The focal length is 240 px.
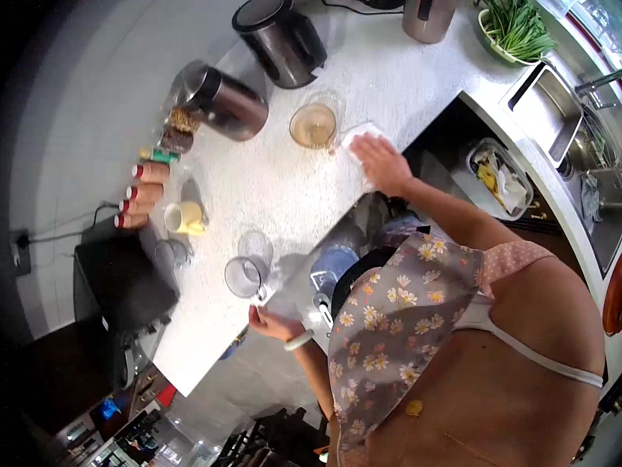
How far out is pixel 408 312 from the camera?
0.231m

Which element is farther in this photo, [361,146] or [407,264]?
[361,146]

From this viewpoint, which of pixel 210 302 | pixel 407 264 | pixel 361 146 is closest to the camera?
pixel 407 264

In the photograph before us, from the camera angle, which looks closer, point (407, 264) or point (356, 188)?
point (407, 264)

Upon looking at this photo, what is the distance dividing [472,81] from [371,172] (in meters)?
0.407

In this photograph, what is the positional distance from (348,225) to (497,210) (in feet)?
2.792

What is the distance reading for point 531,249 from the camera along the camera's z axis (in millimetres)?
154

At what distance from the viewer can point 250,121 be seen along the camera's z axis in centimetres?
56.9

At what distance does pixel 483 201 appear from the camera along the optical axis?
1.911 ft

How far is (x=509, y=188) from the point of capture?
542 millimetres

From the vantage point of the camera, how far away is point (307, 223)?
58.9 centimetres

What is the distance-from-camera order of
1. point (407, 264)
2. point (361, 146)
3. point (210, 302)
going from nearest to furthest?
1. point (407, 264)
2. point (361, 146)
3. point (210, 302)

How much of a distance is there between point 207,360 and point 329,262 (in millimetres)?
680

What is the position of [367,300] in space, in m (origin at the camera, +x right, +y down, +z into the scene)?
(0.066, 0.080, 0.269)

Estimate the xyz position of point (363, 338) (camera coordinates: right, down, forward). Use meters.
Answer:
(0.061, 0.129, 0.267)

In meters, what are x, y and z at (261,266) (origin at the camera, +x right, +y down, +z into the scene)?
(-0.134, 0.087, 0.627)

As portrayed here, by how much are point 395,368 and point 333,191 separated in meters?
0.442

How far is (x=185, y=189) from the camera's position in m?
0.680

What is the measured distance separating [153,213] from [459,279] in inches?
35.18

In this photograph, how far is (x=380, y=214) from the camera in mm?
1243

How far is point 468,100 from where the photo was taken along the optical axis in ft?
1.500

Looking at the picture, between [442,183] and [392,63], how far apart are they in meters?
0.868
